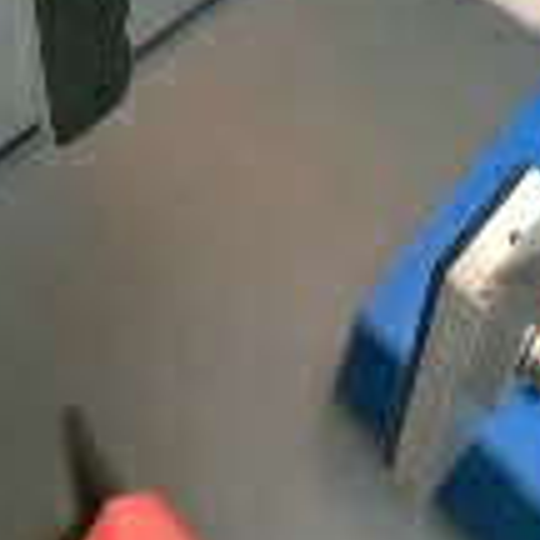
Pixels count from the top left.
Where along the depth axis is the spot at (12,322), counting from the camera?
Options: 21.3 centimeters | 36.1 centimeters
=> 36.1 centimeters
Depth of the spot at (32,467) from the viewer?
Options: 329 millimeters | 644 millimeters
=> 329 millimeters
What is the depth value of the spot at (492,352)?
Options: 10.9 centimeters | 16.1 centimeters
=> 10.9 centimeters
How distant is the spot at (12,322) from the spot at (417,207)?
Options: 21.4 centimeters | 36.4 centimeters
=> 21.4 centimeters
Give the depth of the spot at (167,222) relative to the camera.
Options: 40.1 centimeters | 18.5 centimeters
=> 40.1 centimeters
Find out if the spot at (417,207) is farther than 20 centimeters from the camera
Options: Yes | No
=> Yes
